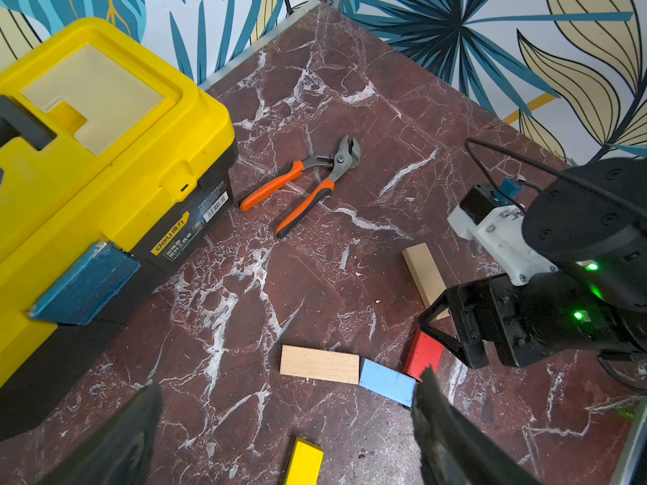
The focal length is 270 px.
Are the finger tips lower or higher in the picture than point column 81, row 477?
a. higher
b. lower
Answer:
a.
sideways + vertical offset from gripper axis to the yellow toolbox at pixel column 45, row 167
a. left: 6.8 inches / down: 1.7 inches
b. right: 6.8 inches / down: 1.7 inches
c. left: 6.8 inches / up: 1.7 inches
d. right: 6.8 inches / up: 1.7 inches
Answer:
c.
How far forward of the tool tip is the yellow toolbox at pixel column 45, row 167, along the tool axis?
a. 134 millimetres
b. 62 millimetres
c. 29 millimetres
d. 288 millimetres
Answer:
a.
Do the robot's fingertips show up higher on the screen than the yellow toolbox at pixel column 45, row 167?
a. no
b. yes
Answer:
a.
